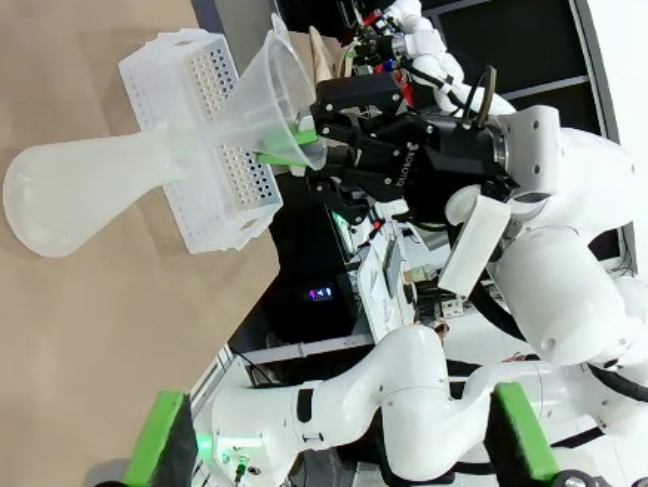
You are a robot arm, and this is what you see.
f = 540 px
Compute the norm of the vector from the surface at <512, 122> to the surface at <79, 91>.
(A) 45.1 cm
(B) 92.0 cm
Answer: A
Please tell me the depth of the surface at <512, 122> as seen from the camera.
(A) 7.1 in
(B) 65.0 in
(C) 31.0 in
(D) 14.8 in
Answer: D
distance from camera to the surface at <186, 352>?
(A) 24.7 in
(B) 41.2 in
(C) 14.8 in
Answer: A
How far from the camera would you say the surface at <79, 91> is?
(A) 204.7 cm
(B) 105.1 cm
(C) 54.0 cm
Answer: C
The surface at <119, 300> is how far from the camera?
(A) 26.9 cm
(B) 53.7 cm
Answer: B
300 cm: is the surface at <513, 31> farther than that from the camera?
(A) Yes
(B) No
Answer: A
